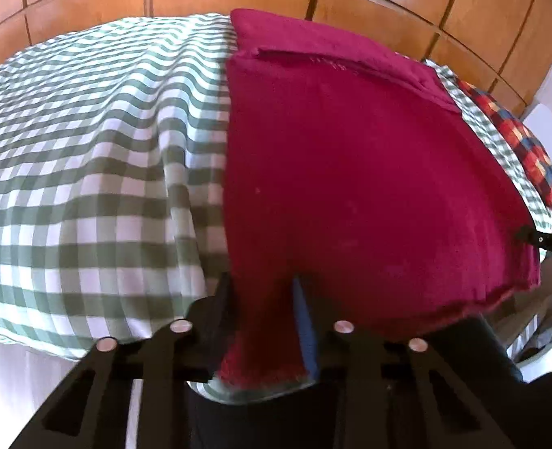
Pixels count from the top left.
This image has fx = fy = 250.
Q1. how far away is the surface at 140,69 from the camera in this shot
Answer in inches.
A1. It's about 8 inches away.

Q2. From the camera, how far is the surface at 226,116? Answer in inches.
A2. Looks like 8 inches.

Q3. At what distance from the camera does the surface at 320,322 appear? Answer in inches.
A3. I'd estimate 3 inches.

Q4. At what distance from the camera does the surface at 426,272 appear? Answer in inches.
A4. Roughly 6 inches.

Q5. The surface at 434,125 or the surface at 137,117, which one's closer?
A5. The surface at 137,117 is in front.

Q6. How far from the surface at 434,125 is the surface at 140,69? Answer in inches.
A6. Straight line: 15 inches.

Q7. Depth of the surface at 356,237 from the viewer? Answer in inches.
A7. I'd say 6 inches.

